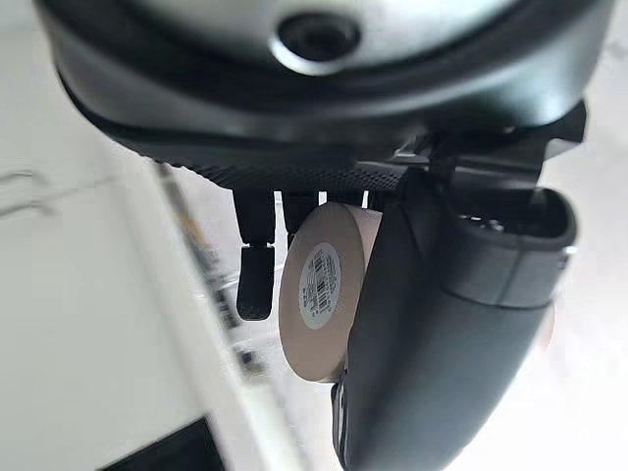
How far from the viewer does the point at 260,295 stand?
160 millimetres

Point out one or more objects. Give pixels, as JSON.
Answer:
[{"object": "small label", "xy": [320, 293]}]

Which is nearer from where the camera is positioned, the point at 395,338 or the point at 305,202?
the point at 395,338

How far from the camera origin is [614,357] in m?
0.584

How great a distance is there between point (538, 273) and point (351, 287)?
0.049 meters

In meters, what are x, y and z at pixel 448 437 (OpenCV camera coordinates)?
(0.028, 0.043, 0.068)

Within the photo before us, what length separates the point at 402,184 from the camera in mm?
61

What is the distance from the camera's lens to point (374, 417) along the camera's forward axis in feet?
0.230

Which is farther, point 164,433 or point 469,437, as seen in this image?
point 164,433

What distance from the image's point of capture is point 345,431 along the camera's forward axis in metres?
0.080

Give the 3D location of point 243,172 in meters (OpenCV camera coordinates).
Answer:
(-0.024, -0.021, 0.083)

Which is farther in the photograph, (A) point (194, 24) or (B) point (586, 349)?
(B) point (586, 349)

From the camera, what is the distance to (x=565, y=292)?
62.2 cm

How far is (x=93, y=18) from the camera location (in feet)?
0.126

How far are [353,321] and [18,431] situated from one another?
492 mm

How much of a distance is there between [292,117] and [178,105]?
1.8cm

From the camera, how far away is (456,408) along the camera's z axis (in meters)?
0.064

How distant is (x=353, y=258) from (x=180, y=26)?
66mm
